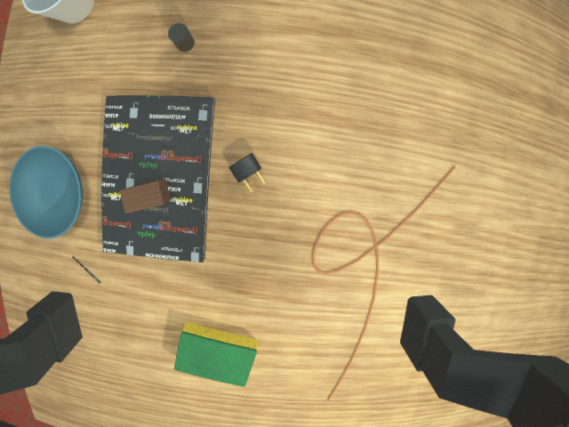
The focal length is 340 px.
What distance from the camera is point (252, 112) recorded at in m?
0.41

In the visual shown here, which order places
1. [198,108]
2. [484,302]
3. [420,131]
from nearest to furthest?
[198,108] → [420,131] → [484,302]

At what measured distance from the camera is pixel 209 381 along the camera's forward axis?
48.3 centimetres

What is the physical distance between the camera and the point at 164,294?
0.45m

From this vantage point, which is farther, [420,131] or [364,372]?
[364,372]

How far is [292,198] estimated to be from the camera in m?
0.44

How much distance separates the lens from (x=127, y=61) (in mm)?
381

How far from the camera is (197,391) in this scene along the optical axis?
486 millimetres

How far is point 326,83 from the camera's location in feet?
1.35

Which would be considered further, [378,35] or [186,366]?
[186,366]

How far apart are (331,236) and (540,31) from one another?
526 millimetres

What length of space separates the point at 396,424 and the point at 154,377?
0.45 meters

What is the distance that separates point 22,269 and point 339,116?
0.53 metres

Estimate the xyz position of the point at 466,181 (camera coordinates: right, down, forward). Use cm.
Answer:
(27.1, -4.6, 45.3)

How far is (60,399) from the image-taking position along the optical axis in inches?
18.72

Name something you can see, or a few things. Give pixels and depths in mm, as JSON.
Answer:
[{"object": "cylinder", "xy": [181, 37], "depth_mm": 342}, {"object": "block", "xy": [145, 196], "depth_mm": 369}, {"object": "plug", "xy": [246, 170], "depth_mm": 403}, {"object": "book", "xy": [151, 155], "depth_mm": 393}, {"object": "bowl", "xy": [45, 191], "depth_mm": 400}, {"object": "sponge", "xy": [215, 354], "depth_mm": 435}]

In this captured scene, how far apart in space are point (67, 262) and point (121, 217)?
5.19 inches

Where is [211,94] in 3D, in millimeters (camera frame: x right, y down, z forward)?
(-91, -150, 401)
